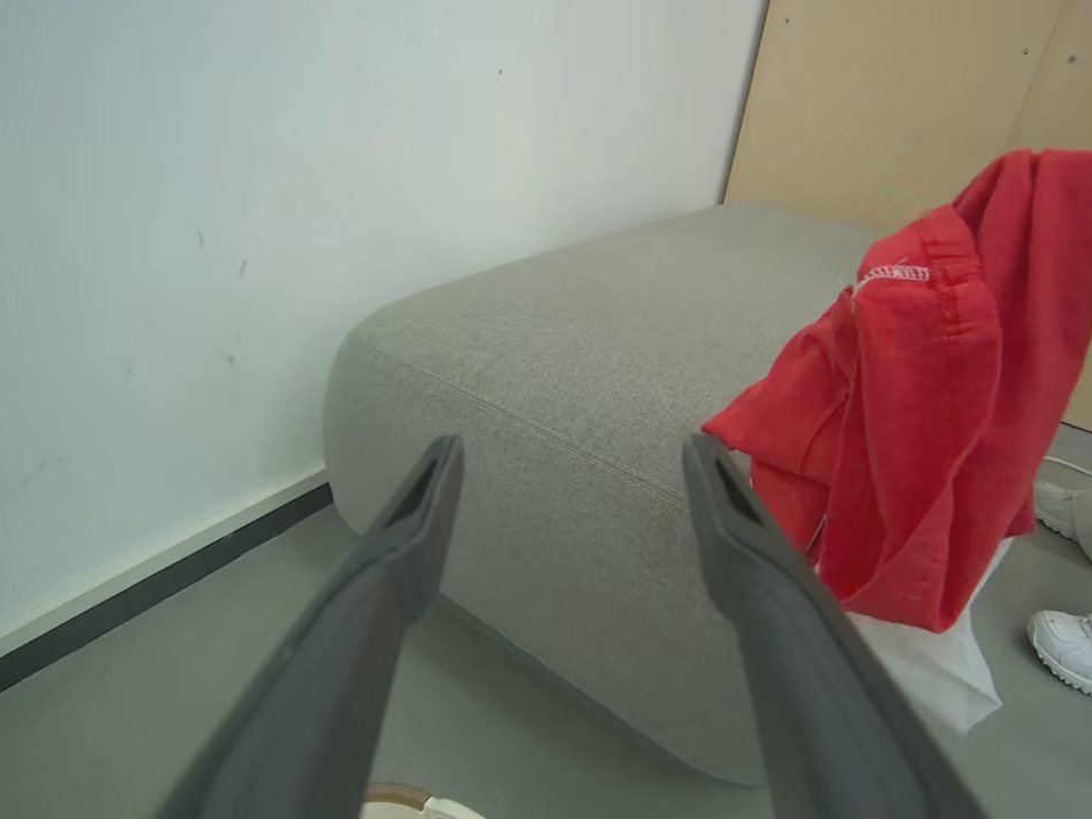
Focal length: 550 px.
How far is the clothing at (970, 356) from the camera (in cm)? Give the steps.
Actual span ~ 10.3 cm
Edge pixels: (864, 256), (1053, 434)
Span in the image = sqrt((1053 - 864)**2 + (434 - 256)**2) = 260 px
Distance = focal length * actual span / span in the image = 550 * 10.3 / 260 = 21.8 cm
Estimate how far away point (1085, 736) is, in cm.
58.7
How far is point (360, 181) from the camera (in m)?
0.607
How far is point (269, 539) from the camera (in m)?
0.681
